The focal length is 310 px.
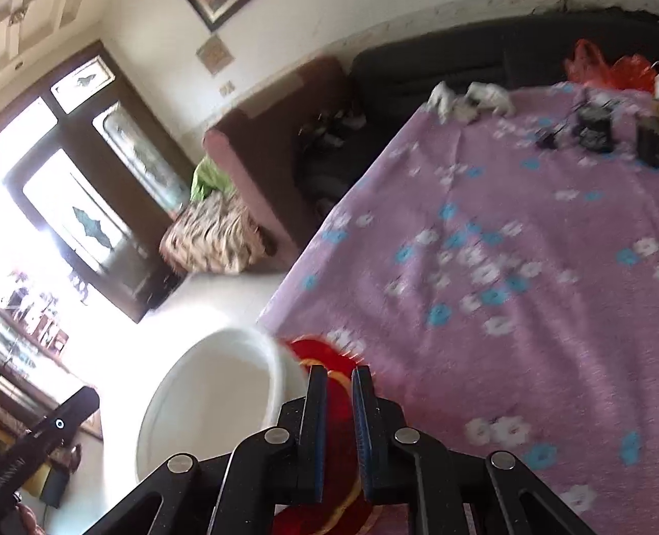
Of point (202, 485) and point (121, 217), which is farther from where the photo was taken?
point (121, 217)

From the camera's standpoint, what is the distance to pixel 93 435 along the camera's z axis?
1643 millimetres

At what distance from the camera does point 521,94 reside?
1.586 ft

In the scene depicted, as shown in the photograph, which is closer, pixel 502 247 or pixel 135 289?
pixel 502 247

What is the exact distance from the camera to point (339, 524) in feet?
0.474

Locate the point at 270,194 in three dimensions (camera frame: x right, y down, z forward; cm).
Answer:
(-26.6, -33.6, 138.5)

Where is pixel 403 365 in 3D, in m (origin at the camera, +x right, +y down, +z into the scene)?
(0.061, 0.080, 0.244)

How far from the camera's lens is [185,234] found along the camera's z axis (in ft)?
7.081

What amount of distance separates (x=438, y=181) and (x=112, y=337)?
3457 millimetres

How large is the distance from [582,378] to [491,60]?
4.765 ft

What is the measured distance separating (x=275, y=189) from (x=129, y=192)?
208.1 centimetres

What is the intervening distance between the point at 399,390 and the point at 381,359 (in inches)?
1.39

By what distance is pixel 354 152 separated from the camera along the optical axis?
133.8cm

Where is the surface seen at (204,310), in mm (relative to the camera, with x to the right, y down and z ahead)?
(-871, 290, 2047)

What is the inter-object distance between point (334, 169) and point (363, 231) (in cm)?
100.1

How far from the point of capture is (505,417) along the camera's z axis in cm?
17.3

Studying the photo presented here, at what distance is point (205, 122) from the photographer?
2.604 m

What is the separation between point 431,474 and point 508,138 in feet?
1.641

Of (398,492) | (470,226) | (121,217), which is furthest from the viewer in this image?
(121,217)

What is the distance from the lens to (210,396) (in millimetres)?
215

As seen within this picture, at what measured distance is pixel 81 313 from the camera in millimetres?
2542

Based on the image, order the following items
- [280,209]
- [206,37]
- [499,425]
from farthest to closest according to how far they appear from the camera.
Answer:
[206,37], [280,209], [499,425]

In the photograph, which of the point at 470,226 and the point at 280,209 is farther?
the point at 280,209
